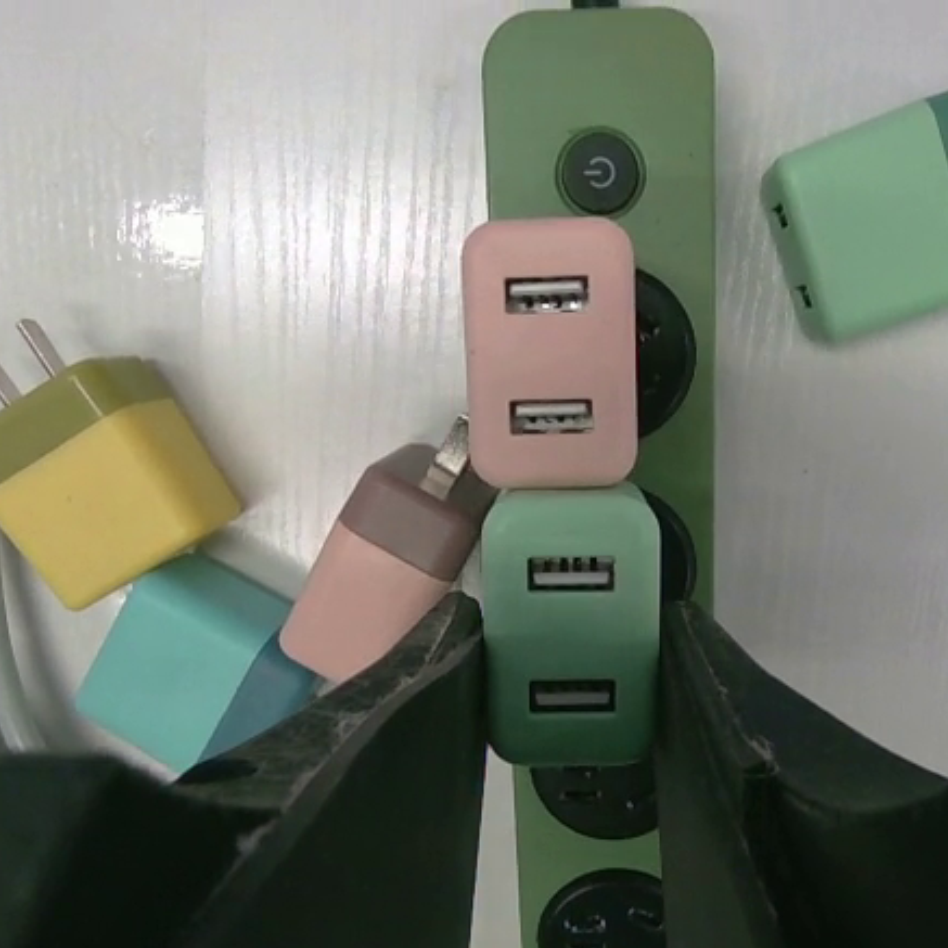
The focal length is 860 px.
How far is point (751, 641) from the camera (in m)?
0.21
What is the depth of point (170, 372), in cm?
20.2
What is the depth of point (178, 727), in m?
0.19
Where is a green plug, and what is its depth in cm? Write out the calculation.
Pixel: (571, 558)
Endpoints: (570, 491), (570, 762)
Apparent span = 762 − 491 = 271 px
Real span ≈ 4.0 cm
Depth = focal length × real span ÷ apparent span = 860 × 4.0 ÷ 271 = 12.7 cm
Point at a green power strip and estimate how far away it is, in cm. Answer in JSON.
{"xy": [599, 96], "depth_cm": 16.5}
